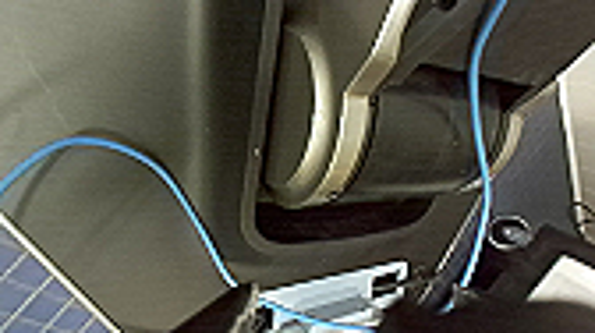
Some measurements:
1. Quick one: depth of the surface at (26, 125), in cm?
Somewhere near 17.2 centimetres.
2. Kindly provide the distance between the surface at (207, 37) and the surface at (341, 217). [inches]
Around 7.6 inches, point to point.
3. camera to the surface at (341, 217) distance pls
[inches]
Somewhere near 12.0 inches.
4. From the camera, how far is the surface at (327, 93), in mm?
That's 164 millimetres.
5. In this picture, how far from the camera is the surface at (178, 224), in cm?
It's about 22.4 centimetres away.
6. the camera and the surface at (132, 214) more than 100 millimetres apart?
yep
